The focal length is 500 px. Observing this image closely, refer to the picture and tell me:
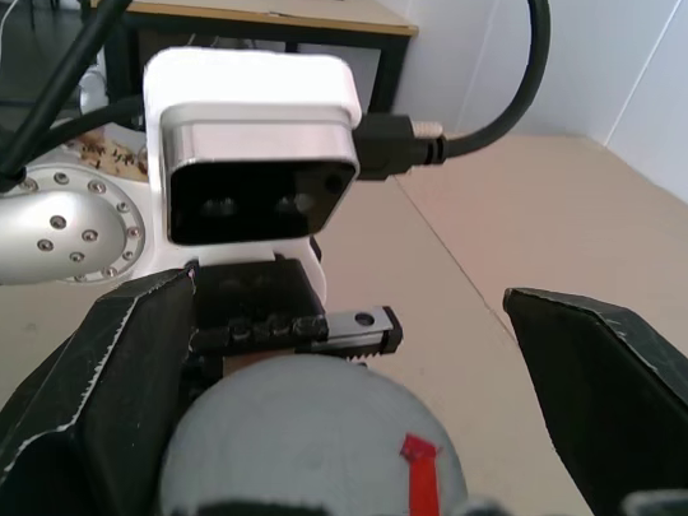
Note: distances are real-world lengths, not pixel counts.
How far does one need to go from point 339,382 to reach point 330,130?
54mm

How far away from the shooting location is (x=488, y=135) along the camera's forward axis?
145 mm

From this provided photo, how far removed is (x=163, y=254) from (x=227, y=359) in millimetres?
39

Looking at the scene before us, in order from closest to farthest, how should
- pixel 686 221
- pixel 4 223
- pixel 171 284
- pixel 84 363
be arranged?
pixel 84 363 → pixel 171 284 → pixel 4 223 → pixel 686 221

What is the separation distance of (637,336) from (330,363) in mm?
48

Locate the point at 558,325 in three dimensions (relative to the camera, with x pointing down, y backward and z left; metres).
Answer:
(0.011, -0.087, -0.036)

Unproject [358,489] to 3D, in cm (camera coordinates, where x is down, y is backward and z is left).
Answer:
(3.1, -6.8, -0.2)

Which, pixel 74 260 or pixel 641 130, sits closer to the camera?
pixel 74 260

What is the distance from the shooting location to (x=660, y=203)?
688mm

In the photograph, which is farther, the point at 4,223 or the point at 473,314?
the point at 473,314

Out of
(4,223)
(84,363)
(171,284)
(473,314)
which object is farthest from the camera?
(473,314)

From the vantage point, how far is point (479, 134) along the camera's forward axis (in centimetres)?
14.5

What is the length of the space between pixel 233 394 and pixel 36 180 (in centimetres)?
15.2

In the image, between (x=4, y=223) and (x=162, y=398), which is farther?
(x=4, y=223)

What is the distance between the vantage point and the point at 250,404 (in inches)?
3.07

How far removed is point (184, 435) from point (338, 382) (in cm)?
2.6

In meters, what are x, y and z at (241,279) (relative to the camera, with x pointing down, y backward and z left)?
(0.006, -0.141, 0.029)

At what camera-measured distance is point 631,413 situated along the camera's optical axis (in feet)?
0.23

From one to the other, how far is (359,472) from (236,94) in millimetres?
75

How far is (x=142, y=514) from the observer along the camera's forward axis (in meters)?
0.07

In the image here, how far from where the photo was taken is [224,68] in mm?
103

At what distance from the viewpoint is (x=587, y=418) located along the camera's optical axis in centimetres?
7.8

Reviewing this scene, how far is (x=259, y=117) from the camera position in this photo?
0.10m
